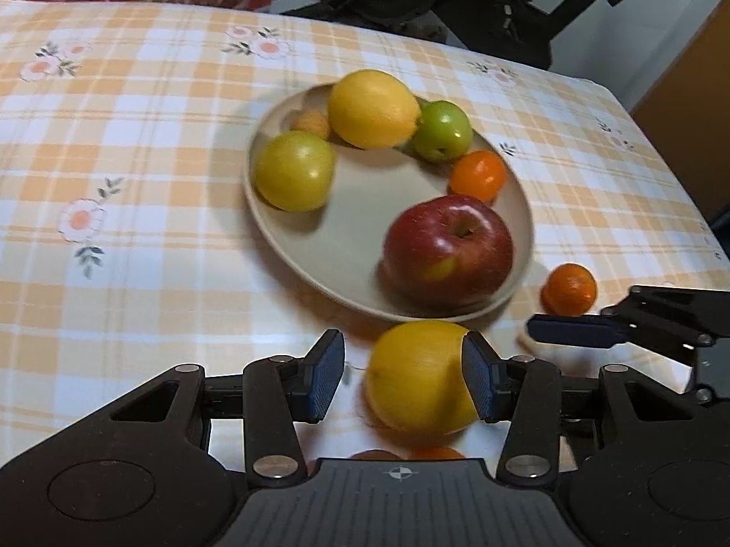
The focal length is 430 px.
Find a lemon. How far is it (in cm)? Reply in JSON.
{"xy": [373, 110], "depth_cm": 26.6}
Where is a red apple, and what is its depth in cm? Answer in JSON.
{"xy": [446, 252], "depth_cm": 20.3}
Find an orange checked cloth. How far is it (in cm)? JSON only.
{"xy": [109, 255], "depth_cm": 19.3}
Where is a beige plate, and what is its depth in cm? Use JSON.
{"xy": [332, 245], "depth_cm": 24.7}
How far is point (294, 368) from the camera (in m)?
0.105
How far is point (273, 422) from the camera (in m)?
0.074
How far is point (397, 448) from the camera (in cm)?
19.6
